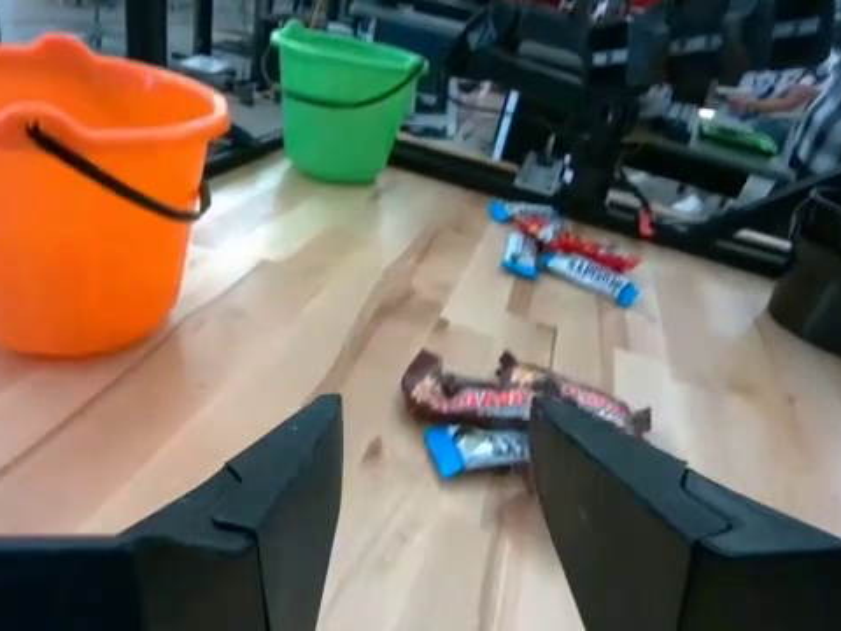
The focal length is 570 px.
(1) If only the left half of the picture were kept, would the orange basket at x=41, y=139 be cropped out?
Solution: no
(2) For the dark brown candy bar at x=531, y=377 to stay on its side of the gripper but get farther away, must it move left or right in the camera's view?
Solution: right
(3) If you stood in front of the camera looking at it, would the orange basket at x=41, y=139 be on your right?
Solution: yes
